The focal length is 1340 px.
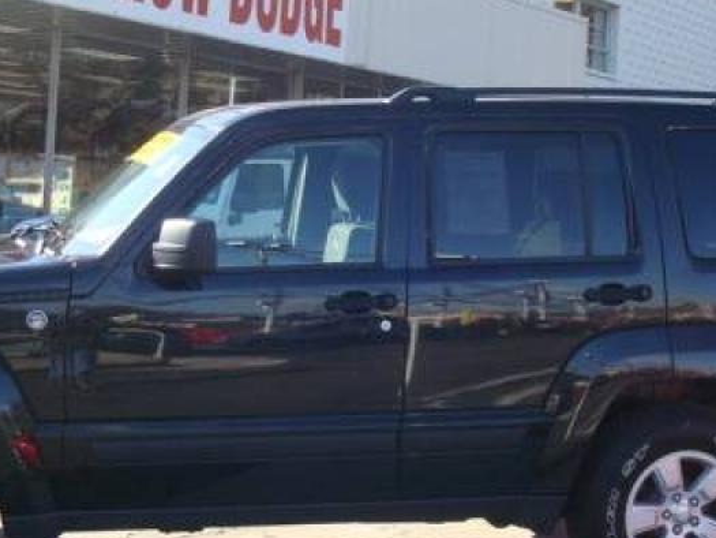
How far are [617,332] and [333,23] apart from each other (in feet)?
40.4

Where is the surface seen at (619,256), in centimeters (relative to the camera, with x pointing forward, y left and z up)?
(518, -100, 5)

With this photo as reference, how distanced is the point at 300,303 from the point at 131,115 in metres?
12.9

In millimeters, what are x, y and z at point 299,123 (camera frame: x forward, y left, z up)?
(5024, 220, 544)

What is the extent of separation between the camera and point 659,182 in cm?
530

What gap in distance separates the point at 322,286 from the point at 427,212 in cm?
50

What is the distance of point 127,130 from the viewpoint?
17.2 metres

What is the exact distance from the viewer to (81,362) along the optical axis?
4641 mm

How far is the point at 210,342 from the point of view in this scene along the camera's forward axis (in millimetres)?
4729

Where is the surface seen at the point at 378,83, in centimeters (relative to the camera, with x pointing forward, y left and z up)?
(1955, -30, 269)

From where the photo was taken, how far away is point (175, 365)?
471 centimetres

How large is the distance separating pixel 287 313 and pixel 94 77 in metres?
12.6

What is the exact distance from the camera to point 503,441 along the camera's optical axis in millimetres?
5031

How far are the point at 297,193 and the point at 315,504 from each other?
1146 millimetres

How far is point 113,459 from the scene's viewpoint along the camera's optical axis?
15.4ft

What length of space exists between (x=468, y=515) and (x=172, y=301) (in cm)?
139

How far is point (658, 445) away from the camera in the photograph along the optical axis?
5.17m

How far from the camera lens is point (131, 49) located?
16318 mm
